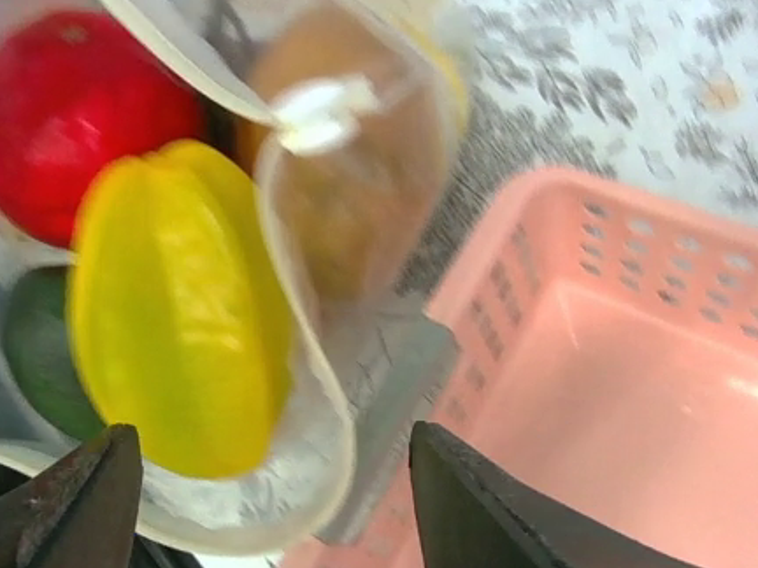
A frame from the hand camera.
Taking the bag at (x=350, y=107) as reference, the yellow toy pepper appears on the left side in the photo.
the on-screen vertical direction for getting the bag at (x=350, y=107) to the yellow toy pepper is down
